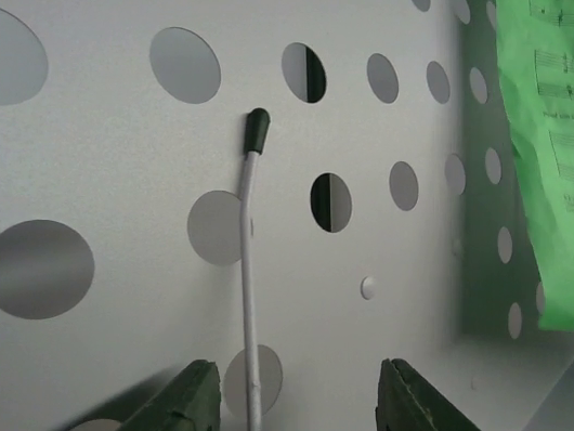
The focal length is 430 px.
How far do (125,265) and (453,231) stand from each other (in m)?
0.145

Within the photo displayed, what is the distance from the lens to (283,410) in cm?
12.4

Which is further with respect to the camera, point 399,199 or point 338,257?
point 399,199

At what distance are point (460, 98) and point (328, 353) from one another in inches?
5.61

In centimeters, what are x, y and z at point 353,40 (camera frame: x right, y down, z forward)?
(2.5, -6.6, 16.1)

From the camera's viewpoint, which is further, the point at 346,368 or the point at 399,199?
the point at 399,199

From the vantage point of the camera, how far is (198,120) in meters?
0.118

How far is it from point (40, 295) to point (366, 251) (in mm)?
104

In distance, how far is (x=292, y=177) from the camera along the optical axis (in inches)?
5.37

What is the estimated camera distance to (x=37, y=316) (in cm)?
9.0

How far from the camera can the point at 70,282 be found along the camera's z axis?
94 millimetres

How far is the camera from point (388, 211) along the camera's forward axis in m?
0.163

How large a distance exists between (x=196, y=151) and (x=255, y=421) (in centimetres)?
7.2

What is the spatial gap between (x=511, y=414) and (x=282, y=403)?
152mm

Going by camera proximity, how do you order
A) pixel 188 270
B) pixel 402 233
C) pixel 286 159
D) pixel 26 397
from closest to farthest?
pixel 26 397
pixel 188 270
pixel 286 159
pixel 402 233

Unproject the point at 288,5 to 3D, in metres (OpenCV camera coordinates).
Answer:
(0.001, -0.070, 0.143)

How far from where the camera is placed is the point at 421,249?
17.5 cm

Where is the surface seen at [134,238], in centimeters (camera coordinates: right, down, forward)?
(-3.7, 0.6, 10.4)

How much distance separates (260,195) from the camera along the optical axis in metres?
0.128

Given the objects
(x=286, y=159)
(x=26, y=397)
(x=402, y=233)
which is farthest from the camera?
(x=402, y=233)

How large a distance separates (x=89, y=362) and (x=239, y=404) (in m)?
0.040

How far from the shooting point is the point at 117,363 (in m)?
0.098
